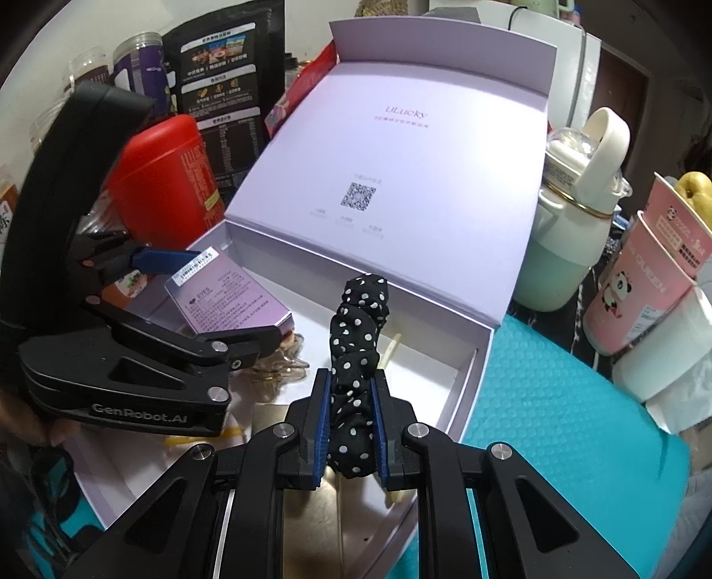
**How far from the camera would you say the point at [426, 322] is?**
16.3cm

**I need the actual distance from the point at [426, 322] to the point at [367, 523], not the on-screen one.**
12.7cm

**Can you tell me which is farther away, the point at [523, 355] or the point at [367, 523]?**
the point at [523, 355]

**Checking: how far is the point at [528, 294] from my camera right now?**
20.2cm

